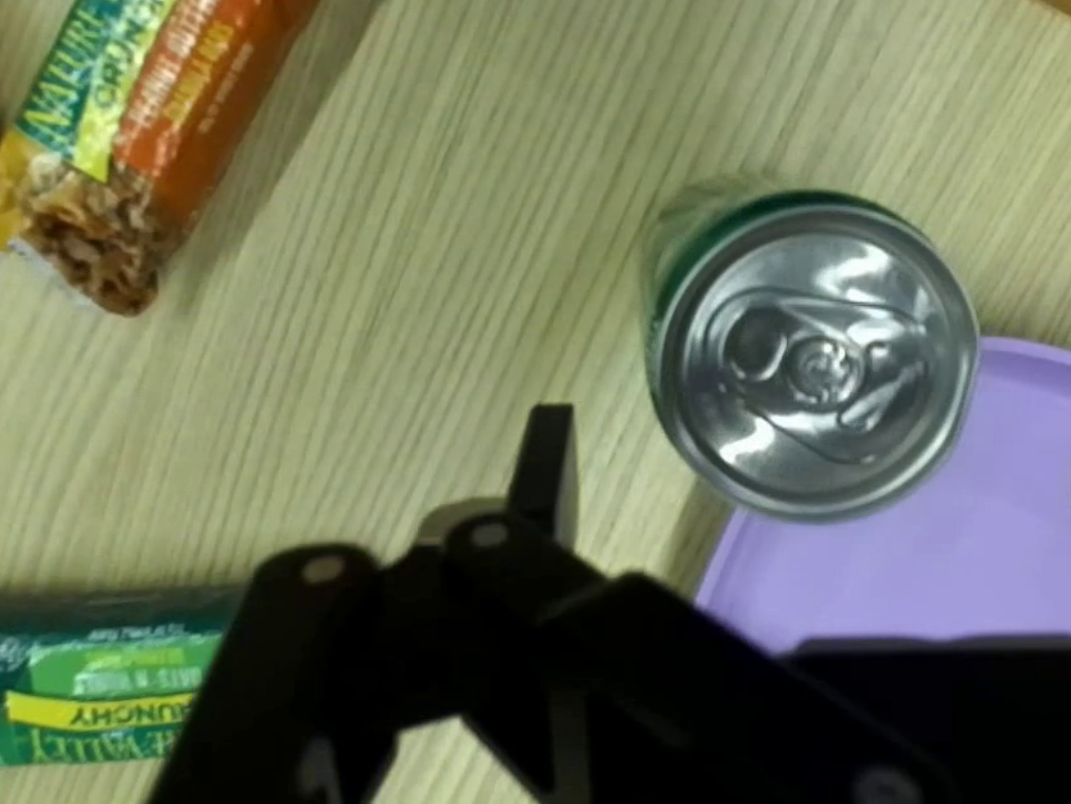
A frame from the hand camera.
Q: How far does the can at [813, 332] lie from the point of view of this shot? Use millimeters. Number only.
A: 152
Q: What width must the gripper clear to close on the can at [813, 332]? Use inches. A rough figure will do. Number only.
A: 2
